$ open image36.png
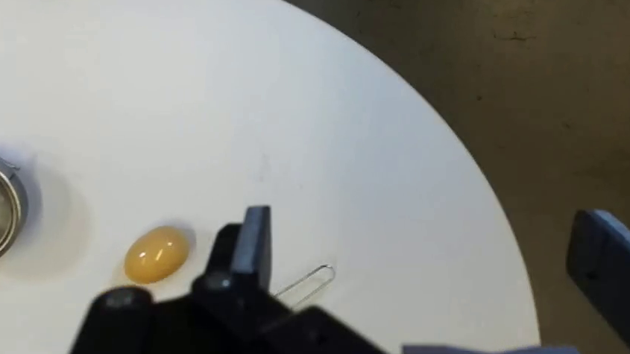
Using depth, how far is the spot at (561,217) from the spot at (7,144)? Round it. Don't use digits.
one hundred twenty centimetres
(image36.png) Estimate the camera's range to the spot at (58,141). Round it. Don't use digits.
forty-eight centimetres
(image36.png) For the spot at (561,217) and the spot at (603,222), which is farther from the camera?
the spot at (561,217)
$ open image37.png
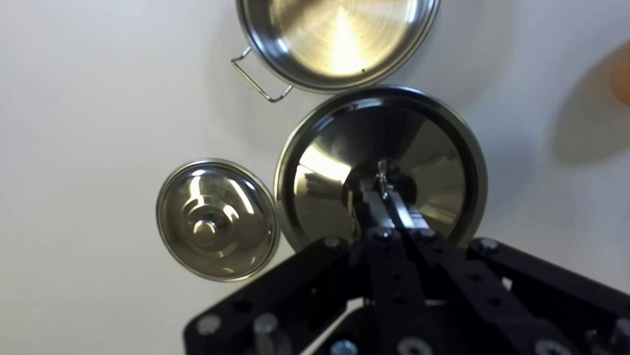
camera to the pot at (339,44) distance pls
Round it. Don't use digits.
twenty-one centimetres
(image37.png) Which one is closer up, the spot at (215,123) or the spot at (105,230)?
the spot at (215,123)
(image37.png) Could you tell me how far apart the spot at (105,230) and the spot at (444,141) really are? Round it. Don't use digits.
twenty-six centimetres
